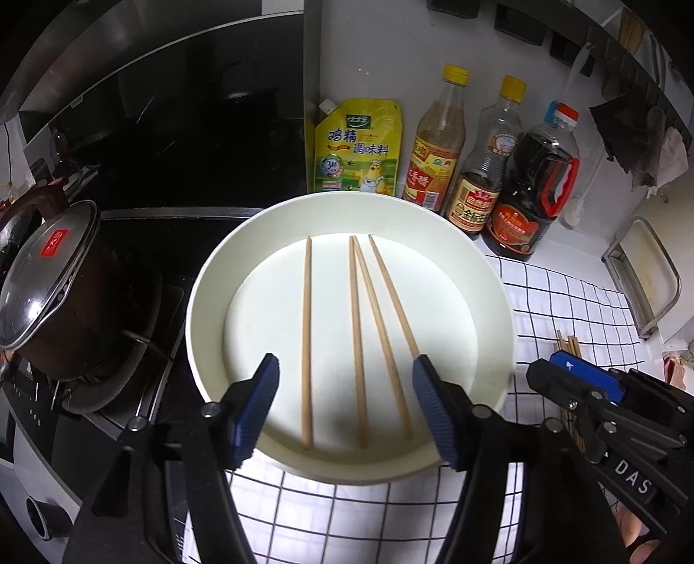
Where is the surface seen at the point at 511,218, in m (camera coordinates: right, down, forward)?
(0.235, -0.104, 0.316)

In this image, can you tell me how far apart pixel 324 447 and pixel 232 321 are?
0.494ft

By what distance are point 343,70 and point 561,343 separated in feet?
1.592

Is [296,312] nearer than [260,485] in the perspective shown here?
No

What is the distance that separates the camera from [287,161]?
31.7cm

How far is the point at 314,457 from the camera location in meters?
0.181

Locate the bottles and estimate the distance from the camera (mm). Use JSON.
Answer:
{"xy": [434, 148], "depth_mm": 280}

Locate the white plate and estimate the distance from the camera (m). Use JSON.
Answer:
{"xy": [495, 282], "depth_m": 0.234}

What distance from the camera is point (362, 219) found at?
1.040 ft

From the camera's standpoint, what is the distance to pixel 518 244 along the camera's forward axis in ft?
1.088

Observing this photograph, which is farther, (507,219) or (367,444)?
(507,219)

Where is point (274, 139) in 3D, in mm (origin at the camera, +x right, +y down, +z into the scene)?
(-91, -194, 291)

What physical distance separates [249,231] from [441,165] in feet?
0.806

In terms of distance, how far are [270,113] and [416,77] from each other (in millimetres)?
201

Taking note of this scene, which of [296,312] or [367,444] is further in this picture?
[296,312]

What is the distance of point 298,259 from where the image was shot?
30.4 cm

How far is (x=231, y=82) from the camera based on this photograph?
22.3 cm

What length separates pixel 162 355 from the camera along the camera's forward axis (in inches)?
8.65

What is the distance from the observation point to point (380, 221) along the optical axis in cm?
31.6

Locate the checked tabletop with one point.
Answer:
[577, 304]
